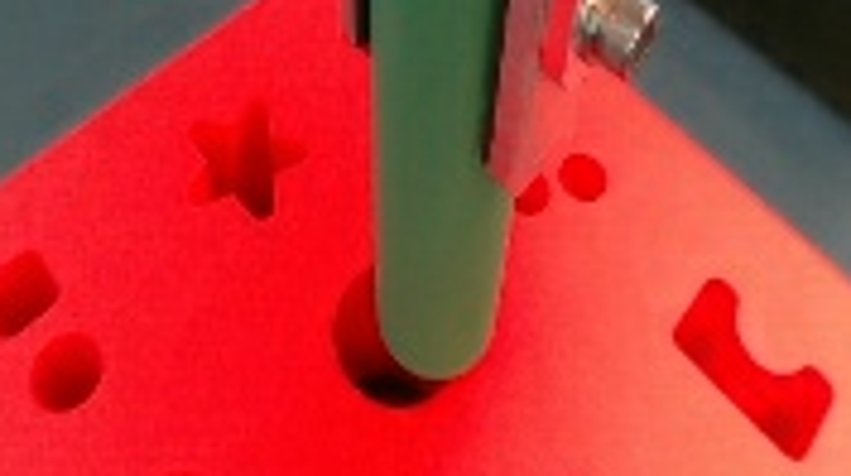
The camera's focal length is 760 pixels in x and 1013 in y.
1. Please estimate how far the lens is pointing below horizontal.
53 degrees
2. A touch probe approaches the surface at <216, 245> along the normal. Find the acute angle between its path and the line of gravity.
0 degrees
